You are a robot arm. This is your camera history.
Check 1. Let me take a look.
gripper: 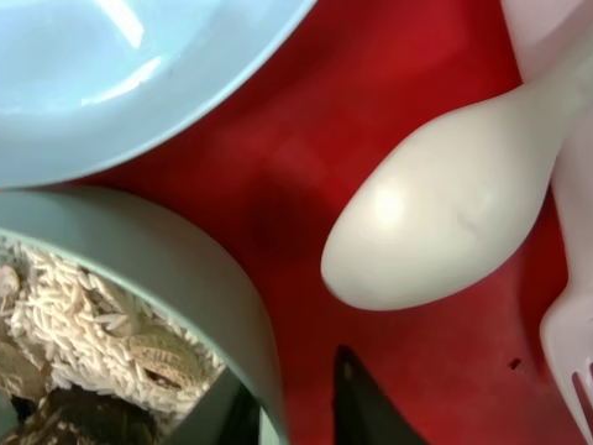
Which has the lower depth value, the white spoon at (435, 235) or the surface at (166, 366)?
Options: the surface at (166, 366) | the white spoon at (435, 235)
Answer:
the white spoon at (435, 235)
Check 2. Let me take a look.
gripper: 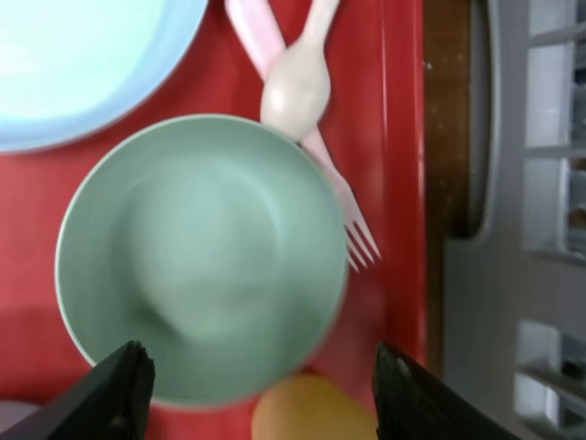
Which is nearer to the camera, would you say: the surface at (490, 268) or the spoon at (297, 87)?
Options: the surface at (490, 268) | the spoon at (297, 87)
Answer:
the spoon at (297, 87)
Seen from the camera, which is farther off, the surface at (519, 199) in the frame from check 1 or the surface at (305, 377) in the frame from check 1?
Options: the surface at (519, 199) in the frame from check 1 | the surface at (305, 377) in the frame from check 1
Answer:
the surface at (305, 377) in the frame from check 1
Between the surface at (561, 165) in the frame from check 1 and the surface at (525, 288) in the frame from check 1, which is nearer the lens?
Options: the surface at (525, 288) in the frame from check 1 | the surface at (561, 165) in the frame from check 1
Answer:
the surface at (561, 165) in the frame from check 1
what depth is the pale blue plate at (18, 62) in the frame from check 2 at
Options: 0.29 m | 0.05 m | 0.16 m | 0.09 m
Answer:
0.16 m
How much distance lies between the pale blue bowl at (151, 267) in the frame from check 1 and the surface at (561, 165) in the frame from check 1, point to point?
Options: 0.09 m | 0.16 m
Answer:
0.09 m
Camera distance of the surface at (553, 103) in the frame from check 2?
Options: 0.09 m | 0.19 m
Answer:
0.19 m
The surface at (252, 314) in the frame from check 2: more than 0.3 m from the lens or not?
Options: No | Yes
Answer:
No
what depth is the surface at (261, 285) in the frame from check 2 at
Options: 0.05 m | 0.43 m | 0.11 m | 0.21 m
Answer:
0.21 m
